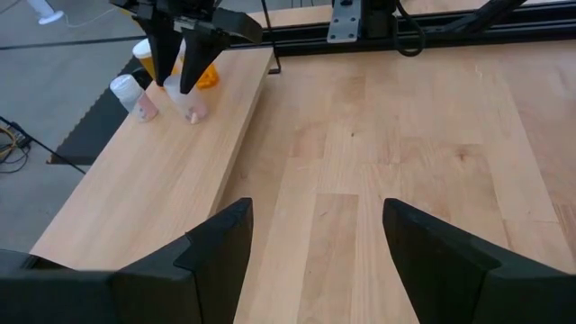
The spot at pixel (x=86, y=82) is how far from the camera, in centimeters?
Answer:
Close to 241 cm.
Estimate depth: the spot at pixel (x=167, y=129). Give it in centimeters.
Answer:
Its depth is about 40 cm.
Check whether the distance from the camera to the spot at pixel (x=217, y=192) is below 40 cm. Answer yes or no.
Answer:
yes
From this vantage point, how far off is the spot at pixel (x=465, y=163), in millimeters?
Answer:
Around 329 mm.
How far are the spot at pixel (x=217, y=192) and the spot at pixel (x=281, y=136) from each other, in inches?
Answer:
roughly 5 in
